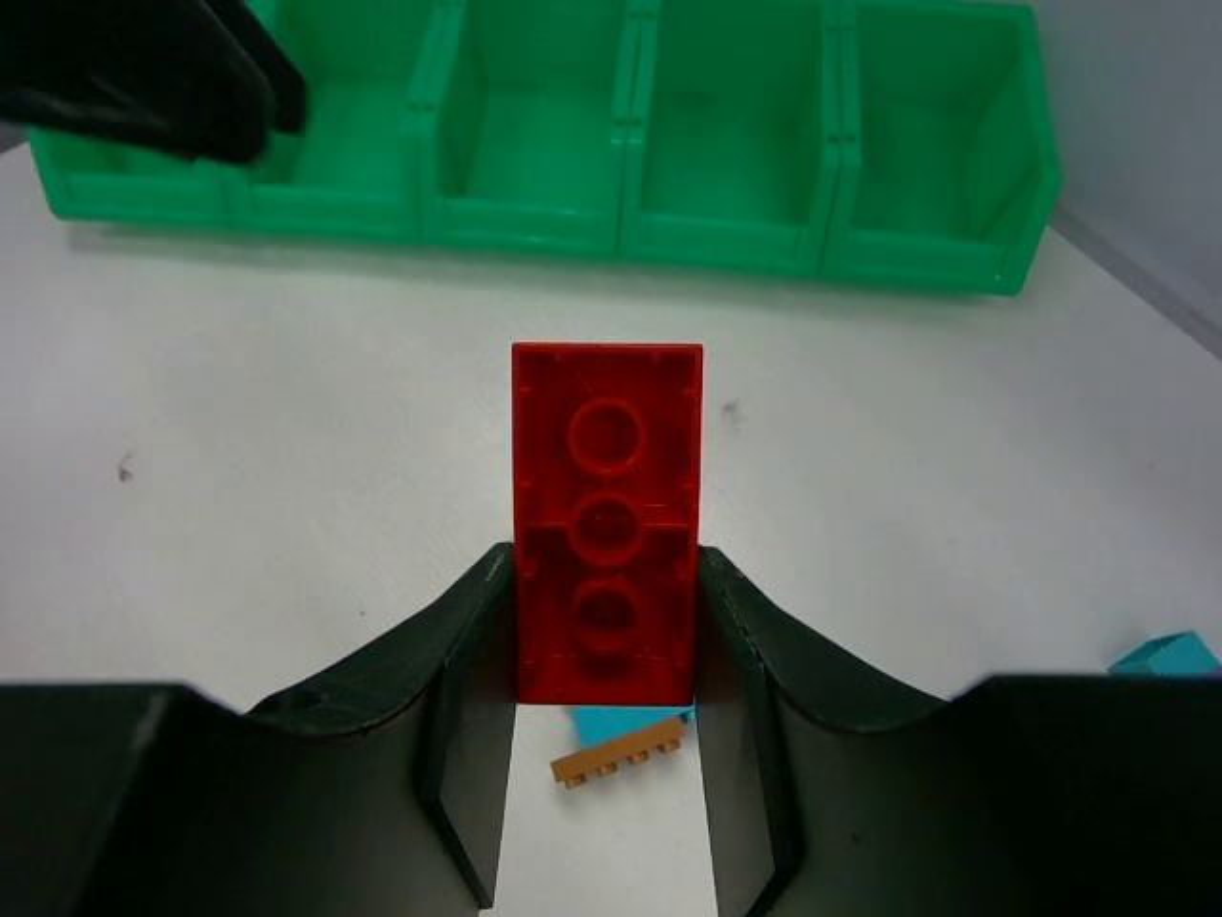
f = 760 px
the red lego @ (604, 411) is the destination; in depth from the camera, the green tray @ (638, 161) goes closer
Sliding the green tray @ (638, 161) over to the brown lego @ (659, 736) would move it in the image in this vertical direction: down.
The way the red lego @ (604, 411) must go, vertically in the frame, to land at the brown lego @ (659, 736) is down.
